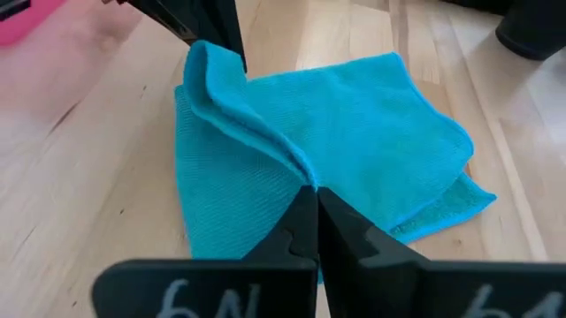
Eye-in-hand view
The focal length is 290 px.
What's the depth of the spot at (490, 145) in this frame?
The depth of the spot at (490, 145) is 0.242 meters.

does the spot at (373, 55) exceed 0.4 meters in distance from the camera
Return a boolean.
false

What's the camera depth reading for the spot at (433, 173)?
In this image, the depth of the spot at (433, 173) is roughly 0.202 meters.

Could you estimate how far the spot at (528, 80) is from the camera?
The spot at (528, 80) appears at a camera distance of 0.304 meters.

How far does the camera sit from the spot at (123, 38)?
The distance between the lens and the spot at (123, 38) is 0.238 meters.

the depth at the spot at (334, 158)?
Along the camera's viewing axis, the spot at (334, 158) is 0.197 meters out.

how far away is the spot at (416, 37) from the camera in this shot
The depth at the spot at (416, 37) is 0.313 meters.

